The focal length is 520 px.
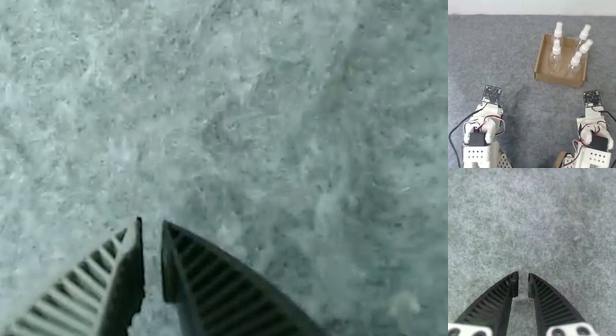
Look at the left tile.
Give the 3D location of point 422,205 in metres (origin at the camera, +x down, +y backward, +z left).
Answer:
(0.011, -0.157, -0.058)

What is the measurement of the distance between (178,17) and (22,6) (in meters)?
0.060

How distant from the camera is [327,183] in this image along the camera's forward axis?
6.31 inches

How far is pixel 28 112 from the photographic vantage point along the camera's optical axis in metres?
0.176

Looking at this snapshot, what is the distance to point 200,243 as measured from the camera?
122 millimetres

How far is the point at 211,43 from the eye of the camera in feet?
0.578

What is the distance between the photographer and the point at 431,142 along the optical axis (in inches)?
6.35

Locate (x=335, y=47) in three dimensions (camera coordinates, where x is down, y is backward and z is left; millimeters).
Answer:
(-39, -171, -36)

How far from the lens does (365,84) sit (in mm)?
167

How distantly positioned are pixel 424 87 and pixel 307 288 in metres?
0.072

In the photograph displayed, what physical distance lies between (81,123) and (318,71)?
80mm

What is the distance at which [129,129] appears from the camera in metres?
0.170

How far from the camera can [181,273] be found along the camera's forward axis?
11.1 cm

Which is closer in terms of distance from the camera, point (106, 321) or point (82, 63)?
point (106, 321)

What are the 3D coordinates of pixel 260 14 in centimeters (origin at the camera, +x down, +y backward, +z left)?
(-5.3, -17.7, -1.3)

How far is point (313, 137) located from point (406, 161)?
0.092ft

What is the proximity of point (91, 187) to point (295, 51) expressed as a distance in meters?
0.080

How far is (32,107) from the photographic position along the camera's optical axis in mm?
176

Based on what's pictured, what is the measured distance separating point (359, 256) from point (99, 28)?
116 mm

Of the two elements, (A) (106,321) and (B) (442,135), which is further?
(B) (442,135)
